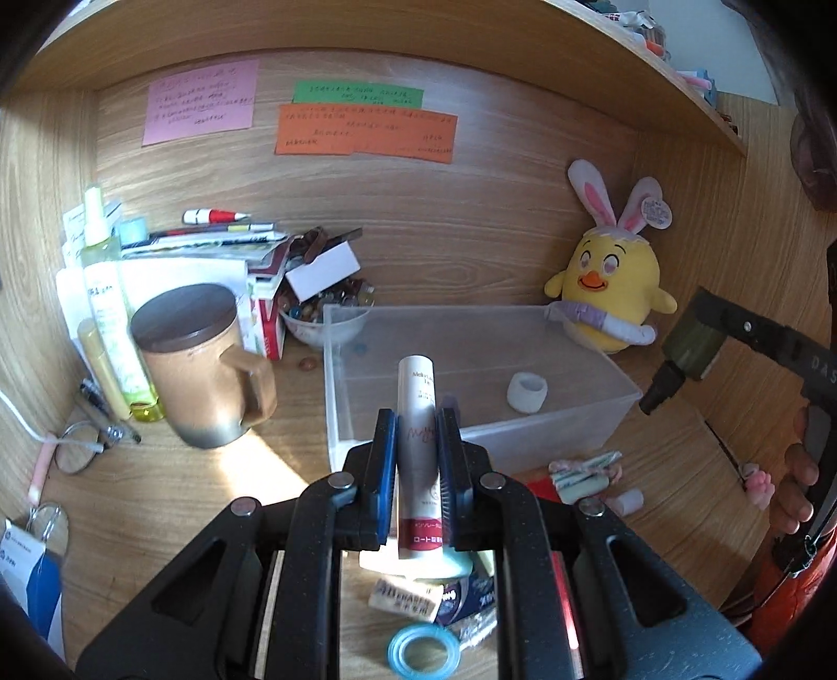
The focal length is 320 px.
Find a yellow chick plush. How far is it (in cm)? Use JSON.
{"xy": [610, 293], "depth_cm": 35.9}
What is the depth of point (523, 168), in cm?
37.6
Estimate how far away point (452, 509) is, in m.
0.073
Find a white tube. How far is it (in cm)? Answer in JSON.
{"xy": [419, 455], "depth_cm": 10.7}
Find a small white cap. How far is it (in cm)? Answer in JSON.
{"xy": [527, 393], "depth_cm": 29.4}
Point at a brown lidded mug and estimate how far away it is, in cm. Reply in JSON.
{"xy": [202, 366], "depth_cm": 17.9}
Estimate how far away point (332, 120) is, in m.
0.288
